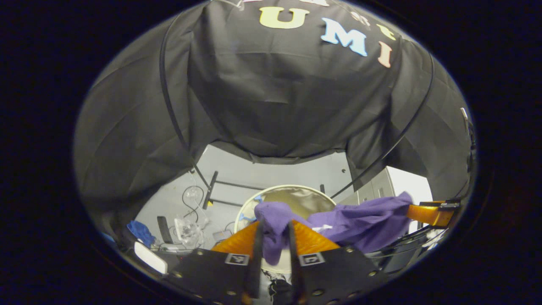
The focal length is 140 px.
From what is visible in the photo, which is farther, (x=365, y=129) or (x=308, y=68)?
(x=365, y=129)

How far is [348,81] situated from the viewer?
669 millimetres

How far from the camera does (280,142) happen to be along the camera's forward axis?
102.8cm

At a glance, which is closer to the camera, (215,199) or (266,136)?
(215,199)

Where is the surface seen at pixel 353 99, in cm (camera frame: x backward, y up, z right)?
(-79.0, 46.2, 60.7)

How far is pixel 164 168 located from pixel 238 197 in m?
0.600

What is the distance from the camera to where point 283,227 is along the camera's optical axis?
12.4cm

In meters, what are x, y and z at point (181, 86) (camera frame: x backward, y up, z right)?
(-0.623, 0.502, -0.587)

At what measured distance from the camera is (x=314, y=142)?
1070mm

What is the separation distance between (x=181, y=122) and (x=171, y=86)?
0.963 ft

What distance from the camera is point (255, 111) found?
0.860 metres

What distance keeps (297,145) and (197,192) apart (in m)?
0.847

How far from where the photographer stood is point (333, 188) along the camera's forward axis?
98.9 centimetres

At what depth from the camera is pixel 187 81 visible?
663 millimetres

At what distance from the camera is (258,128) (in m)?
0.963

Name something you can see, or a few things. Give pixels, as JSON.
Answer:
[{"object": "purple knitted garment", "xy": [355, 220]}]

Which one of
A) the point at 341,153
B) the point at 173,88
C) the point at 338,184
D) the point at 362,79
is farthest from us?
the point at 341,153

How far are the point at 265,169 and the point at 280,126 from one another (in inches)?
15.11
